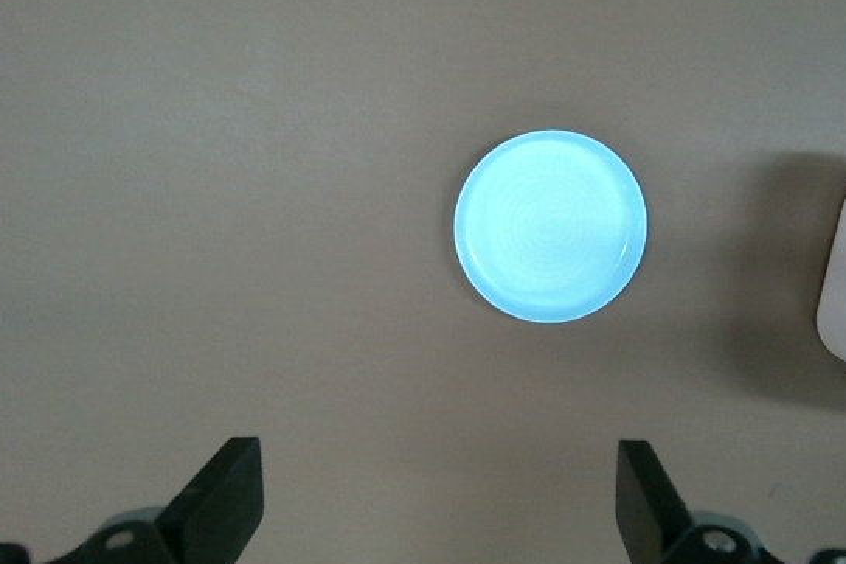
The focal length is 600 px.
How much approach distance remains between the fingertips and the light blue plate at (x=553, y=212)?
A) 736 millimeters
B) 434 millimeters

B)

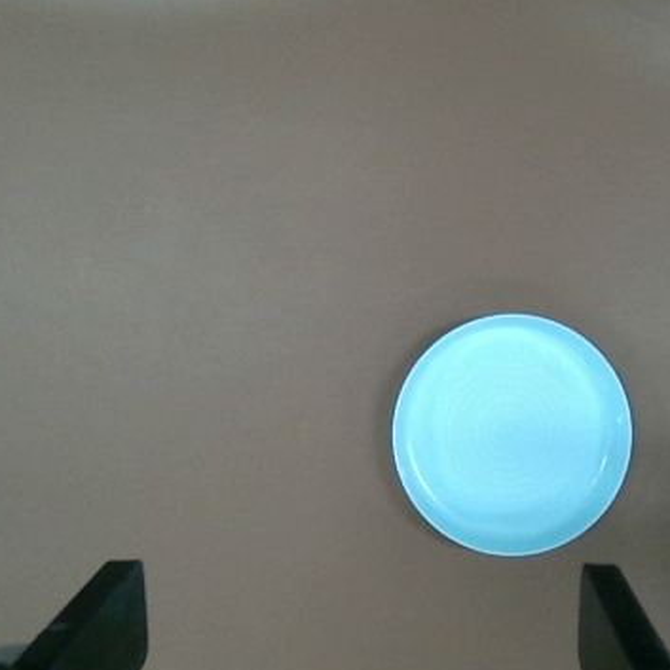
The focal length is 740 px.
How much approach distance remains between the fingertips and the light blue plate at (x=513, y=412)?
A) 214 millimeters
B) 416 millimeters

B)

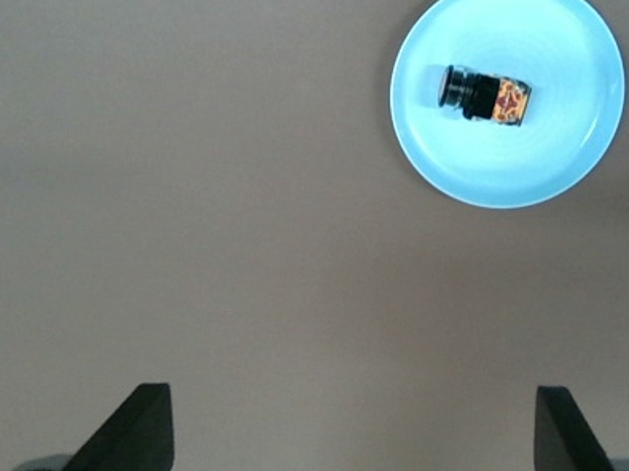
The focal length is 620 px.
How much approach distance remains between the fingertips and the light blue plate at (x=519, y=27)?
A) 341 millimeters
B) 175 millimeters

A)

